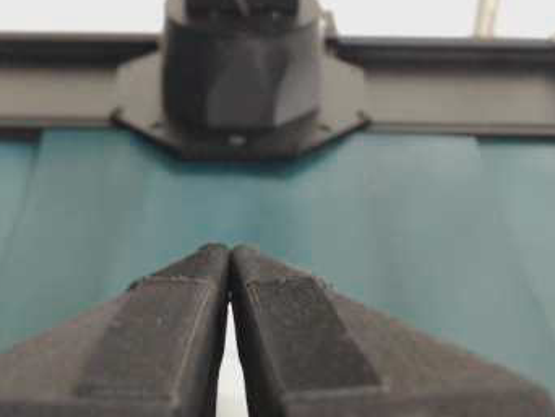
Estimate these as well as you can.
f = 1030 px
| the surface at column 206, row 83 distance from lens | 714 mm. |
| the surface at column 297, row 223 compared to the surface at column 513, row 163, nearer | The surface at column 297, row 223. |
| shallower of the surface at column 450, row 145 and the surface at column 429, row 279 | The surface at column 429, row 279. |
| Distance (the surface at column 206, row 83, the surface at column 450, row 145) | 183 mm. |
